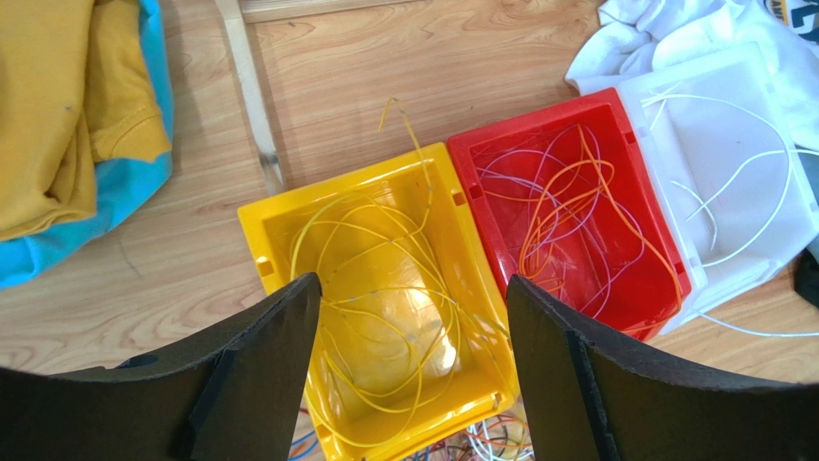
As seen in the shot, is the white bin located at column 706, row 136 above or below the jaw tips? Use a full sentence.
The white bin located at column 706, row 136 appears above the jaw tips in the shot.
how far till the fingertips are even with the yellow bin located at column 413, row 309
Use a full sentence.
Along the tool axis, the yellow bin located at column 413, row 309 sits beyond the tool tip by 2.8 in.
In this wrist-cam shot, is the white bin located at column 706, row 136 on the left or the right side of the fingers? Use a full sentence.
Measured against the claw, the white bin located at column 706, row 136 lies right.
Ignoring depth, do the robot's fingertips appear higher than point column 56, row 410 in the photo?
Yes.
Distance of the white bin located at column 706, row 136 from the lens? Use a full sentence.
The white bin located at column 706, row 136 sits 13.2 in from the camera.
